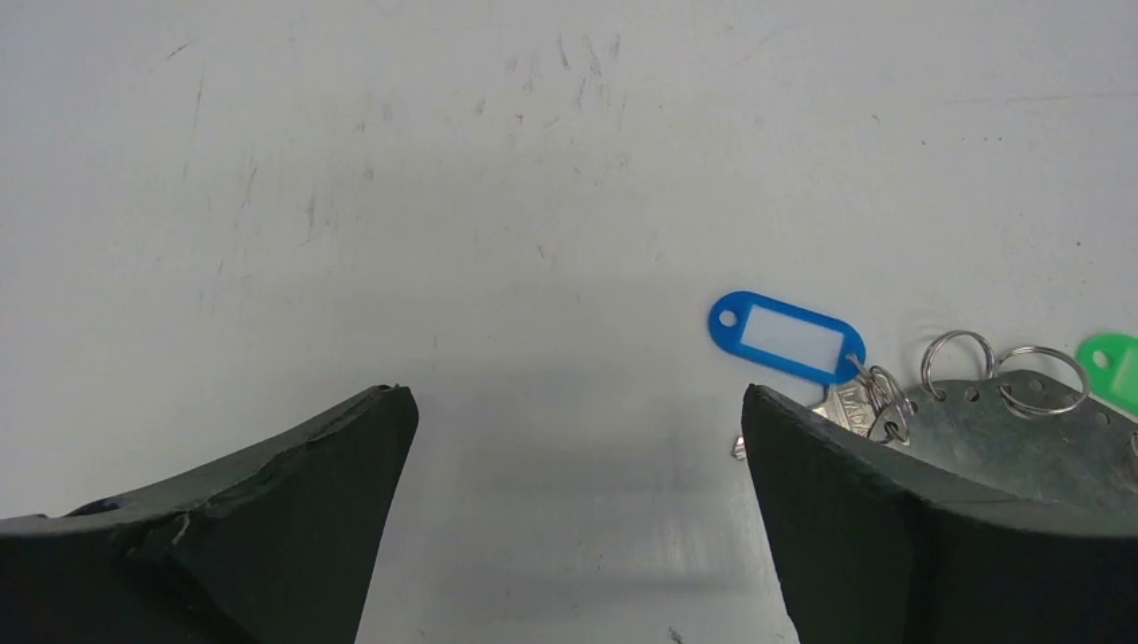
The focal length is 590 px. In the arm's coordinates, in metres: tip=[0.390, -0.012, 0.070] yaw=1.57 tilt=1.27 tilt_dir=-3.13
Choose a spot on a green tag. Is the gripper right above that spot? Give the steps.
Green tag: pixel (1107, 352)
Going straight down, the gripper lands at: (573, 415)
Offset right in the picture: about 0.154 m
Offset up in the picture: about 0.018 m
Picture right, in the arm's axes = (cos(yaw), sin(yaw)) = (cos(1.57), sin(1.57)) = (0.001, 1.000)
Picture up, in the arm's axes = (-sin(yaw), cos(yaw)) = (-1.000, 0.001)
Move = offset right * picture right + offset up * picture up = 0.154 * (0.001, 1.000) + 0.018 * (-1.000, 0.001) = (-0.018, 0.154) m
Target = tip + move = (0.390, -0.012) + (-0.018, 0.154) = (0.372, 0.142) m
Distance to move = sqrt((-0.018)^2 + 0.154^2) = 0.155 m
Lined up (within 0.02 m)? 0.155 >= 0.02, so no
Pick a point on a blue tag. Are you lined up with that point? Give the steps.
Blue tag: pixel (733, 307)
Going straight down, the gripper lands at: (573, 415)
Offset right in the picture: about 0.046 m
Offset up in the picture: about 0.031 m
Picture right, in the arm's axes = (cos(yaw), sin(yaw)) = (cos(1.57), sin(1.57)) = (0.001, 1.000)
Picture up, in the arm's axes = (-sin(yaw), cos(yaw)) = (-1.000, 0.001)
Move = offset right * picture right + offset up * picture up = 0.046 * (0.001, 1.000) + 0.031 * (-1.000, 0.001) = (-0.031, 0.046) m
Target = tip + move = (0.390, -0.012) + (-0.031, 0.046) = (0.359, 0.034) m
Distance to move = sqrt((-0.031)^2 + 0.046^2) = 0.055 m
Lined up (within 0.02 m)? 0.055 >= 0.02, so no
